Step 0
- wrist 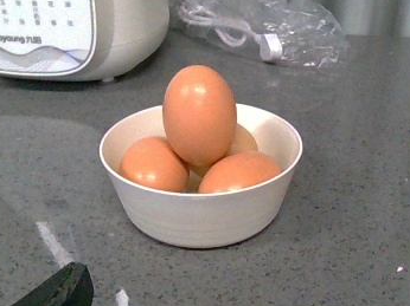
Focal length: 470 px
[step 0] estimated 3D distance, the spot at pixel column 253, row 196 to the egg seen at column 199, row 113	2.2 inches
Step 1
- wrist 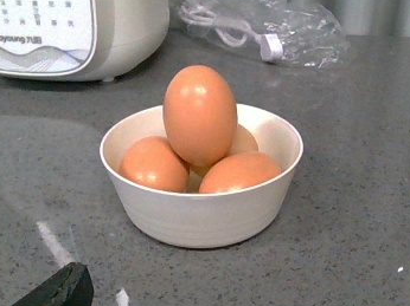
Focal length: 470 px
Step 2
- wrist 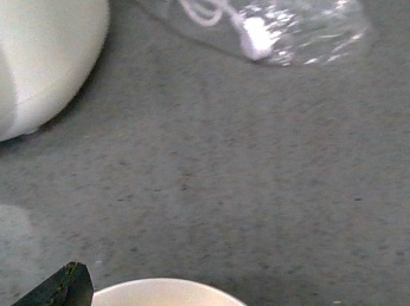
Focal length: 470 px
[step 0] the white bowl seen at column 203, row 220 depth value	9.6 inches
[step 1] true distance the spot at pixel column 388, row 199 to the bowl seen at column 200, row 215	5.5 inches
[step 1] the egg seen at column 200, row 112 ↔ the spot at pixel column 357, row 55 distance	15.4 inches
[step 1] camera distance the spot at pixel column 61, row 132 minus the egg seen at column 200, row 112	5.6 inches
